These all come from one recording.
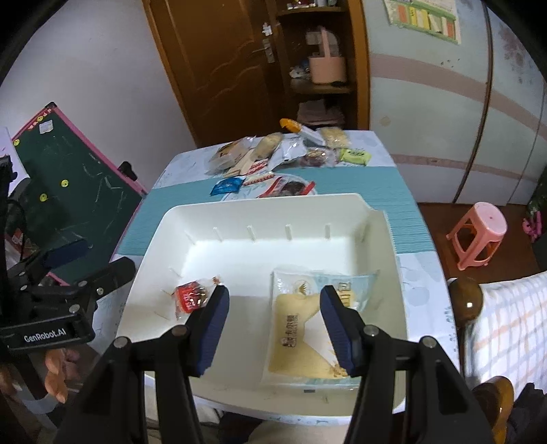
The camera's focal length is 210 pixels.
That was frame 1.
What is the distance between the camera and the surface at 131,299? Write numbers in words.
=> Twenty-one centimetres.
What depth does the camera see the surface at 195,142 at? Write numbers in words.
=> One hundred sixty-three centimetres.
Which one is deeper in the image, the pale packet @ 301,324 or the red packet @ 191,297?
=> The red packet.
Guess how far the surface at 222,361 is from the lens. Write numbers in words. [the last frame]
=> Twenty-three centimetres.
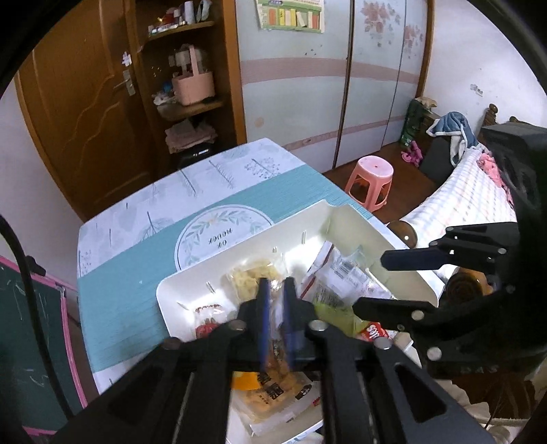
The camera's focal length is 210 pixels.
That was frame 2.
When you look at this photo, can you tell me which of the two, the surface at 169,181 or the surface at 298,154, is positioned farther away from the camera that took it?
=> The surface at 298,154.
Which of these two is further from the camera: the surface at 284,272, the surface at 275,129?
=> The surface at 275,129.
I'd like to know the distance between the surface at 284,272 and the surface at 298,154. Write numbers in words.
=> One hundred eleven centimetres.
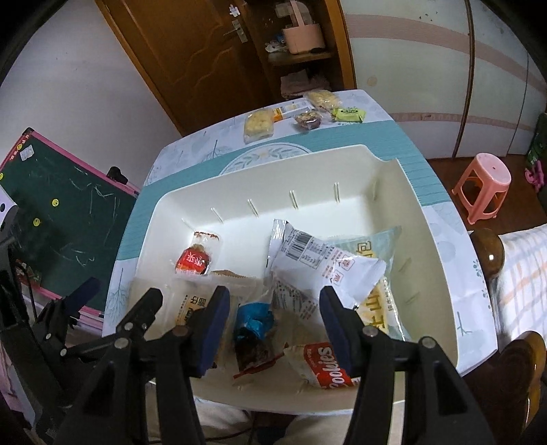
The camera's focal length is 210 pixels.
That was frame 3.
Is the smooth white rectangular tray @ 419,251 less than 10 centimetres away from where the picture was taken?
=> Nope.
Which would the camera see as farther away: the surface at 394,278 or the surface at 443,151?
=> The surface at 443,151.
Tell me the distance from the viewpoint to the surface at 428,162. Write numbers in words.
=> One hundred one centimetres.
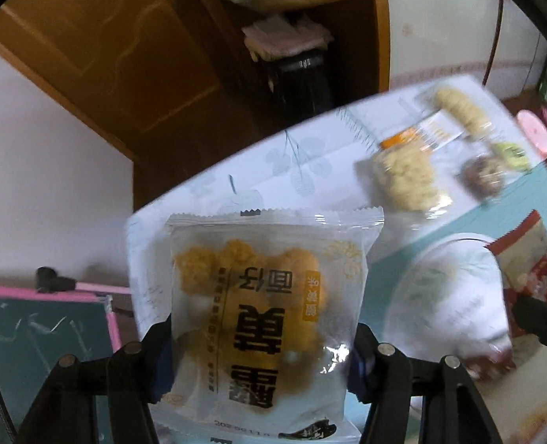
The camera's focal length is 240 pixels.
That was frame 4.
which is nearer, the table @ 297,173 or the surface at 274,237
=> The surface at 274,237.
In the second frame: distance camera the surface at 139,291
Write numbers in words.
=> Thirty-two centimetres.
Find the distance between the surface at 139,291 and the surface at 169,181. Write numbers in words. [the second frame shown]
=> Thirty-two centimetres.
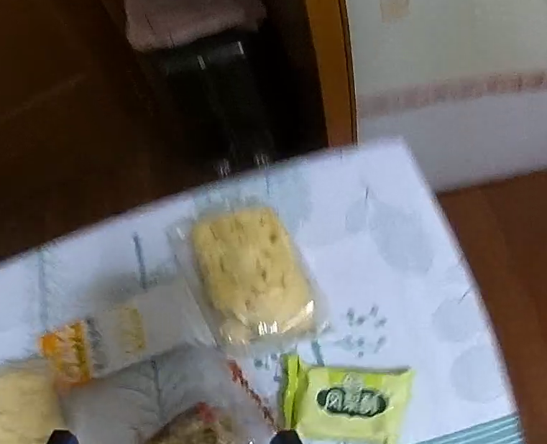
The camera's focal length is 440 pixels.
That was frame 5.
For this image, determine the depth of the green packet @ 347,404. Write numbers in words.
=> Twenty-one centimetres.
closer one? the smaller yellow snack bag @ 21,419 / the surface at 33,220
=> The smaller yellow snack bag @ 21,419.
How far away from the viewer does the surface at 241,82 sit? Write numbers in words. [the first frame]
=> One hundred twenty centimetres.
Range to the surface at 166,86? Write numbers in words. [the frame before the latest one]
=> One hundred one centimetres.
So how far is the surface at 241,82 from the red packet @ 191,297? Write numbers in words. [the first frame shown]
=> One hundred fifty-two centimetres.
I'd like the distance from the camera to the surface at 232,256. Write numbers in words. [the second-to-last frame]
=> Nine centimetres.
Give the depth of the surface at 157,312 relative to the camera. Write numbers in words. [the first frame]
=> Twenty-six centimetres.
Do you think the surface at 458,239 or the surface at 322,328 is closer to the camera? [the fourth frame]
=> The surface at 322,328.
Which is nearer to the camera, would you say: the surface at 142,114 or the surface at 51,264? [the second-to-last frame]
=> The surface at 51,264.
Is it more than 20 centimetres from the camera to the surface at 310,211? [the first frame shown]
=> Yep.
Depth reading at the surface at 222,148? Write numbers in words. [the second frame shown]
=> One hundred fifteen centimetres.
